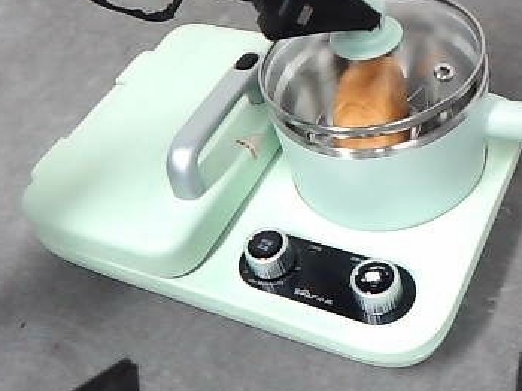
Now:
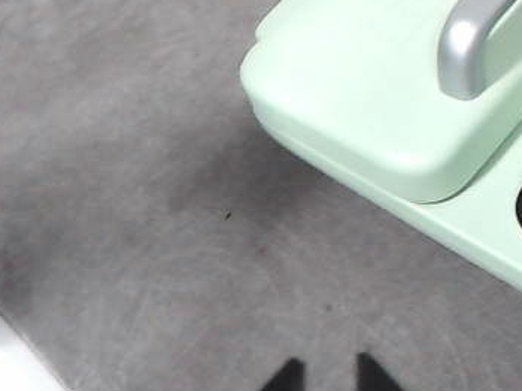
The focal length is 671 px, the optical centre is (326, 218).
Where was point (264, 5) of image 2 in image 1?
[38, 155]
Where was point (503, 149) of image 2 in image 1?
[227, 232]
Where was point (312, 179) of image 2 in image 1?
[94, 282]
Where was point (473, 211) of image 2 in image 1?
[212, 276]
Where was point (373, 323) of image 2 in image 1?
[153, 379]
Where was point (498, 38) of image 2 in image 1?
[209, 156]
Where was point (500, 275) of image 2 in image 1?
[236, 317]
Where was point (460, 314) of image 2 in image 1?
[217, 356]
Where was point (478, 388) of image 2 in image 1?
out of view
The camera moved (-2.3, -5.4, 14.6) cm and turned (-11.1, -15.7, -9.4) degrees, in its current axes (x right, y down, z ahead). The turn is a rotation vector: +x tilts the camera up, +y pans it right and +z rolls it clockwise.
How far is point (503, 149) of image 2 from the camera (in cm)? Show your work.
In image 1: (227, 232)
Lens distortion: small
With the camera's turn undone = (227, 232) rotated by (11.1, 15.7, 9.4) degrees = (422, 99)
Parallax in x = 422 − 503 = -81 px
Pixels from centre = 422 − 326 = 96 px
Depth = (focal length × move right − pixels from centre × move ahead) ÷ parallax = (671 × (-2.3) − 96 × 14.6) ÷ (-81) = (-1543.3 − 1401.6) ÷ (-81) = -2944.9 ÷ (-81) = 36.4 cm
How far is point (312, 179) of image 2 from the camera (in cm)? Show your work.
In image 1: (94, 282)
Lens distortion: small
With the camera's turn undone = (94, 282) rotated by (11.1, 15.7, 9.4) degrees = (289, 129)
Parallax in y = 129 − 179 = -50 px
Pixels from centre = 129 − 218 = -89 px
Depth = (focal length × move down − pixels from centre × move ahead) ÷ parallax = (671 × (-5.4) − (-89) × 14.6) ÷ (-50) = (-3623.4 − (-1299.4)) ÷ (-50) = -2324 ÷ (-50) = 46.5 cm
